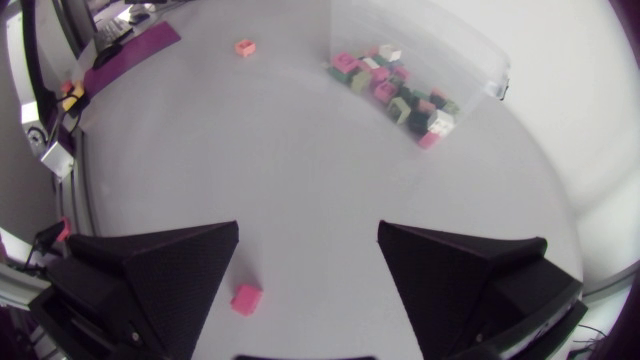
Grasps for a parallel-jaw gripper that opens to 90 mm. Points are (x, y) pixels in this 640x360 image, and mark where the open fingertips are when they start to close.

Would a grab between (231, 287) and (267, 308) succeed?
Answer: Yes

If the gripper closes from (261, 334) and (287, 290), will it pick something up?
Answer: No

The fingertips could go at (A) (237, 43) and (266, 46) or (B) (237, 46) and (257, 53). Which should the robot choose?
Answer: B

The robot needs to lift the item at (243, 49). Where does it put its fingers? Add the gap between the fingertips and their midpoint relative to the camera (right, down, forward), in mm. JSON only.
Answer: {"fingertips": [[231, 49], [260, 52]], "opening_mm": 73, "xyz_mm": [-141, -253, 428]}

